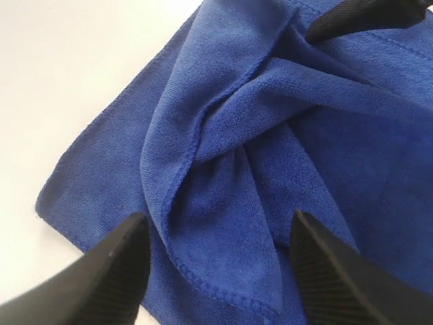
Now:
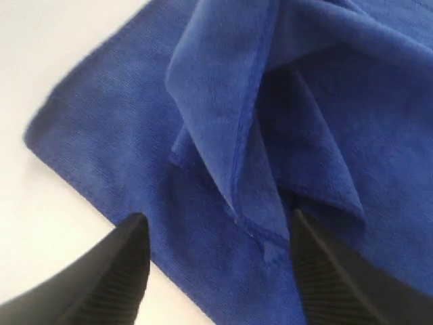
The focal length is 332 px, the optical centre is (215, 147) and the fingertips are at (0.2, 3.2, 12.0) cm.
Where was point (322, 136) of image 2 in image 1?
[315, 186]
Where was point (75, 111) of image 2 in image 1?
[82, 177]
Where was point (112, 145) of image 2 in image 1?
[117, 208]
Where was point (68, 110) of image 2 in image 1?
[76, 177]
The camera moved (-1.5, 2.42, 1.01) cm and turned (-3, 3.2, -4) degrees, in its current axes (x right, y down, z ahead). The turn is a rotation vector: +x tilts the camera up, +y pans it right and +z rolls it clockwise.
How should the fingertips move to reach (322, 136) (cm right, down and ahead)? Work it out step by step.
Match in image 1: (315, 186)
Lens distortion: small
Corrected for the turn = (315, 186) rotated by (3, -3.2, 4) degrees = (292, 174)
Shift in y = 174 - 136 = 38 px
Pixels from centre = 174 - 147 = 27 px
Depth = (focal length · move down - pixels from centre · move ahead) / shift = (332 · 2.42 - 27 · 1.01) / 38 = (803.44 - 27.27) / 38 = 776.17 / 38 = 20.4 cm
Right of the camera = (x - centre x) · depth / focal length = (322 - 215) · 20.4 / 332 = 6.6 cm
Down from the camera = (y - centre y) · depth / focal length = (136 - 147) · 20.4 / 332 = -0.7 cm
From the fingertips = (right, down, depth) - fingertips = (6.6, -0.7, 20.4) - (0.2, 3.2, 12.0) = (6.4, -3.9, 8.4) cm
Between the fingers? no
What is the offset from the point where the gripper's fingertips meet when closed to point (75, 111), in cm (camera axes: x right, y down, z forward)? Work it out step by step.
Match in image 1: (82, 177)
Lens distortion: small
Corrected for the turn = (82, 177) rotated by (3, -3.2, 4) degrees = (59, 150)
Shift in y = 150 - 111 = 39 px
Pixels from centre = 150 - 147 = 3 px
Depth = (focal length · move down - pixels from centre · move ahead) / shift = (332 · 2.42 - 3 · 1.01) / 39 = (803.44 - 3.03) / 39 = 800.41 / 39 = 20.5 cm
Right of the camera = (x - centre x) · depth / focal length = (75 - 215) · 20.5 / 332 = -8.6 cm
Down from the camera = (y - centre y) · depth / focal length = (111 - 147) · 20.5 / 332 = -2.2 cm
From the fingertips = (right, down, depth) - fingertips = (-8.6, -2.2, 20.5) - (0.2, 3.2, 12.0) = (-8.8, -5.4, 8.5) cm
Between the fingers? no
